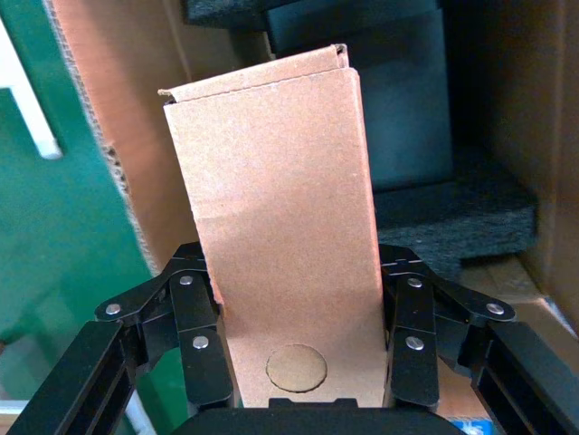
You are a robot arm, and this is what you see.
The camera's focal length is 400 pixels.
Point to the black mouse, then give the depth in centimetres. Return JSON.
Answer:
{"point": null, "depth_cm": null}
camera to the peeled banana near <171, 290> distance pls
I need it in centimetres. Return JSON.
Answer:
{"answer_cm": null}
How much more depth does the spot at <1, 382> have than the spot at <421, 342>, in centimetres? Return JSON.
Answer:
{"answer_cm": 162.2}
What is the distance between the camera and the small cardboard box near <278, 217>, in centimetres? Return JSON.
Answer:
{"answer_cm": 11.9}
